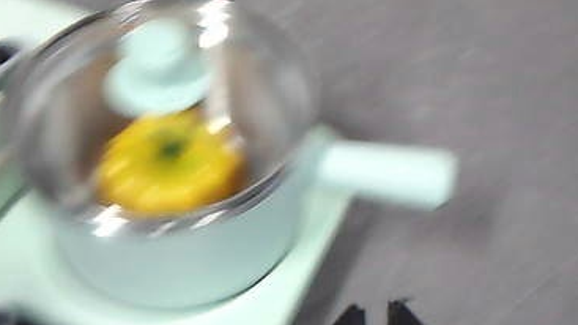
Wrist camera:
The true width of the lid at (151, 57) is 15 cm.
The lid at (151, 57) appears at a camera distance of 35 cm.
